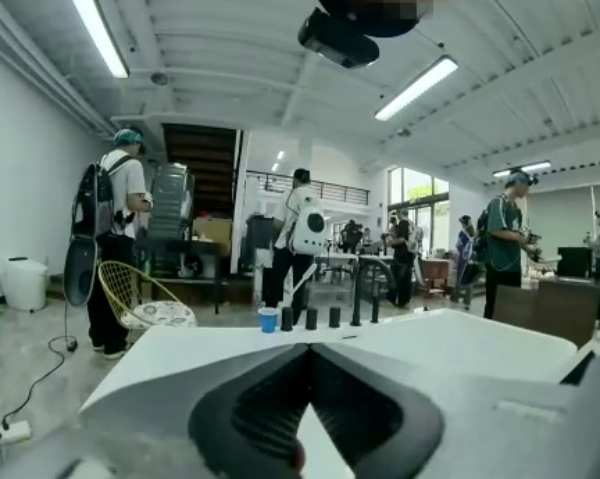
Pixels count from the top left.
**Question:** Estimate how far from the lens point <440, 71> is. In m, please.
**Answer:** Roughly 1.41 metres.

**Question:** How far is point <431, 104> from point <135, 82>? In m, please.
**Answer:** Roughly 4.03 metres.

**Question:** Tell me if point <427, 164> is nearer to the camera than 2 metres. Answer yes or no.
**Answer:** No.

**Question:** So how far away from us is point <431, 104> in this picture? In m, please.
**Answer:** Roughly 2.29 metres.

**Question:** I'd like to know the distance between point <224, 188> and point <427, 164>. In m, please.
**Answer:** Roughly 4.37 metres.

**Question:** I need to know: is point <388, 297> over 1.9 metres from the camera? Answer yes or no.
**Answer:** Yes.

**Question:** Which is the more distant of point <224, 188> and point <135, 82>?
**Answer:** Point <224, 188>.

